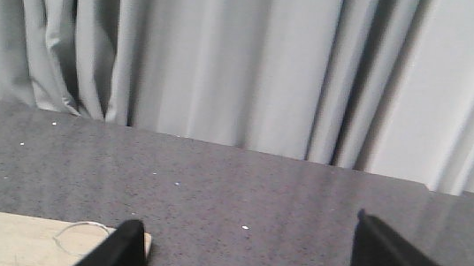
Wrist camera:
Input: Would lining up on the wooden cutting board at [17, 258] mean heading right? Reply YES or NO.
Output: NO
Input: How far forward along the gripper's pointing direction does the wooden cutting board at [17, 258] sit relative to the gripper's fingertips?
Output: 11.0 inches
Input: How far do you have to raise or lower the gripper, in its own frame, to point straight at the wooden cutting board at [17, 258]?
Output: down: 8.3 inches
